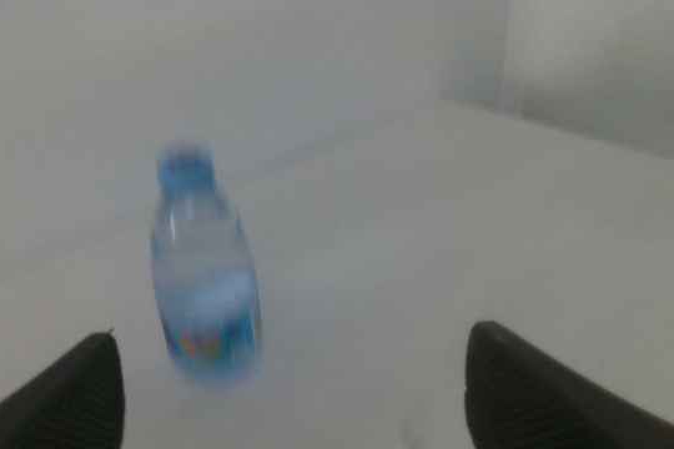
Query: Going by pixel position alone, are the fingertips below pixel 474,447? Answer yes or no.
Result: No
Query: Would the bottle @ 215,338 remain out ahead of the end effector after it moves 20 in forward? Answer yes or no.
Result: No
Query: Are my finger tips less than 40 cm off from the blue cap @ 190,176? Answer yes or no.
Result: Yes
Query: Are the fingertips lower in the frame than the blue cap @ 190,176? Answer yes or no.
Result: Yes
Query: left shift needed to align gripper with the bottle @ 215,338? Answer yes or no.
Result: Yes
